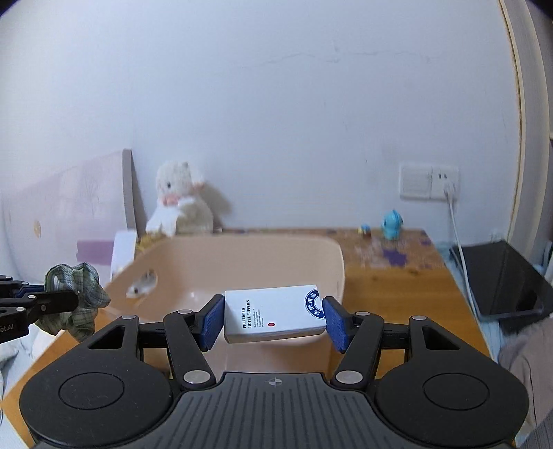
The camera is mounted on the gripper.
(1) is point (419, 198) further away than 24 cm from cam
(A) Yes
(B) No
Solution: (A) Yes
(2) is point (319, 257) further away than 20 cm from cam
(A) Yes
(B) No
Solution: (A) Yes
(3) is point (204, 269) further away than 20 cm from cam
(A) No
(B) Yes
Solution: (B) Yes
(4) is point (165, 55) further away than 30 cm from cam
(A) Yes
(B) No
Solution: (A) Yes
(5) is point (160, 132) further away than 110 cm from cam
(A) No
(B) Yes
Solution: (A) No
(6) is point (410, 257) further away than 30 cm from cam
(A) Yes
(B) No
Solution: (A) Yes
